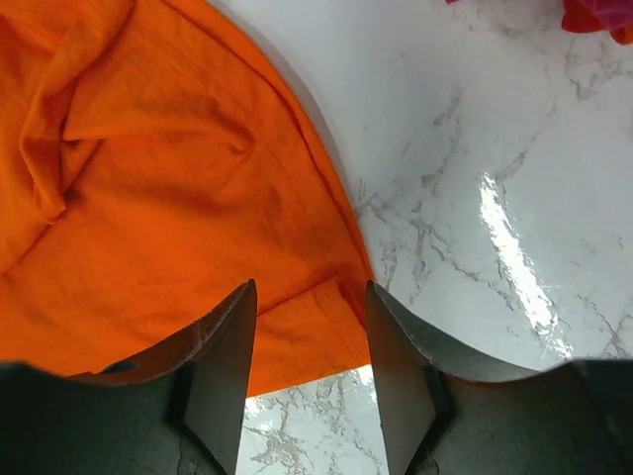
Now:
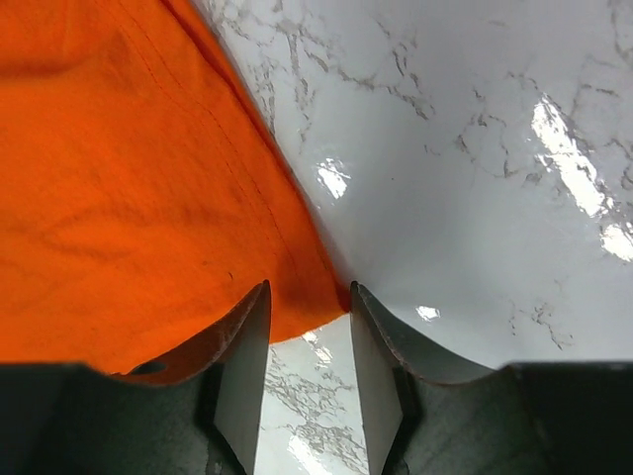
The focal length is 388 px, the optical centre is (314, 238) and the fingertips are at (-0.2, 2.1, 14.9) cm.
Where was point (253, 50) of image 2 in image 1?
[387, 231]
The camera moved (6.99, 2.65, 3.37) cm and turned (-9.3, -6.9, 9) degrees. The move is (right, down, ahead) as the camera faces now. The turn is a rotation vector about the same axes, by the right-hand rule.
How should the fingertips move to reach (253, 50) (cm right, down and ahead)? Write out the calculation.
Same point in image 1: (387, 231)
Lens distortion: small
Without the rotation = (387, 231) rotated by (9.3, 6.9, -9) degrees = (431, 150)
Shift in x = 431 - 253 = 178 px
Pixels from centre = 431 - 314 = 117 px
Depth = (focal length × move right - pixels from centre × move ahead) / shift = (388 × 6.99 - 117 × 3.37) / 178 = (2712.12 - 394.29) / 178 = 2317.83 / 178 = 13.0 cm
Right of the camera = (x - centre x) × depth / focal length = (253 - 314) × 13.0 / 388 = -2.0 cm
Down from the camera = (y - centre y) × depth / focal length = (50 - 238) × 13.0 / 388 = -6.3 cm
Offset = (right, down, depth) - fingertips = (-2.0, -6.3, 13.0) - (-0.2, 2.1, 14.9) = (-1.8, -8.4, -1.9) cm
Would closing now pinch that exact spot? no
